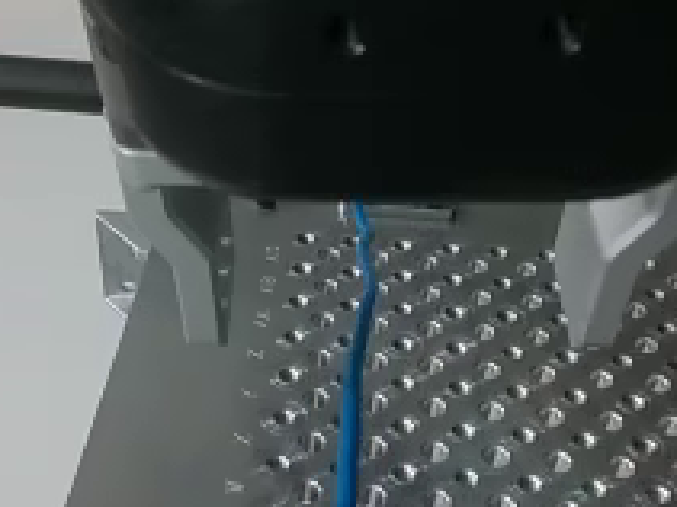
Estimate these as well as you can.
Question: Estimate the camera's range to the point at x=486, y=415. [cm]
Answer: Roughly 33 centimeters.

Question: Estimate the camera's range to the point at x=396, y=271. [cm]
Answer: Roughly 39 centimeters.

Question: Quick one: depth of the point at x=412, y=357? [cm]
Answer: Roughly 35 centimeters.

Question: For the log: distance between the point at x=486, y=415 and the point at x=412, y=357? [cm]
Answer: Roughly 3 centimeters.

Question: Where along the depth axis is the point at x=547, y=338, counting from the camera? [cm]
Answer: Roughly 36 centimeters.

Question: Give me the direct distance from the point at x=396, y=271 to the point at x=325, y=428. [cm]
Answer: Roughly 9 centimeters.

Question: Need depth of the point at x=264, y=460 from the camera. [cm]
Answer: Roughly 31 centimeters.

